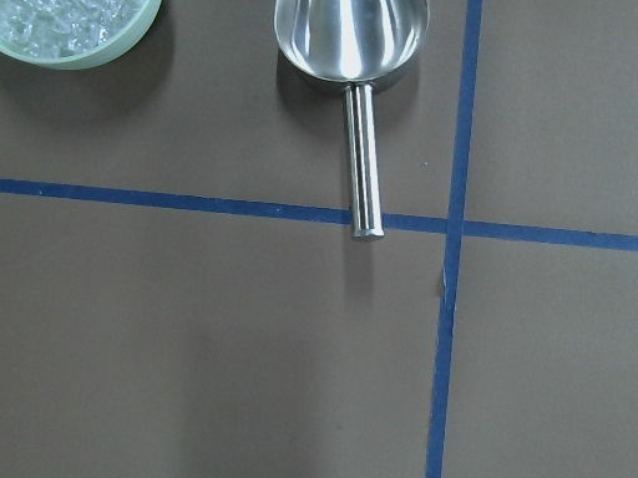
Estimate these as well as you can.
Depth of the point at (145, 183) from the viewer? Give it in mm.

about 396 mm

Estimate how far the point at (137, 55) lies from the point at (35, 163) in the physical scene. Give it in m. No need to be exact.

about 0.11 m

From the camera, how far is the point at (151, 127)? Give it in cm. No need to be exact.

about 40 cm

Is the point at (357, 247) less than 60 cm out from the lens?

yes

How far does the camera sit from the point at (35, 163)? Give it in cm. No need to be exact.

about 40 cm

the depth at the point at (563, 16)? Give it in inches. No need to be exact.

about 15 in

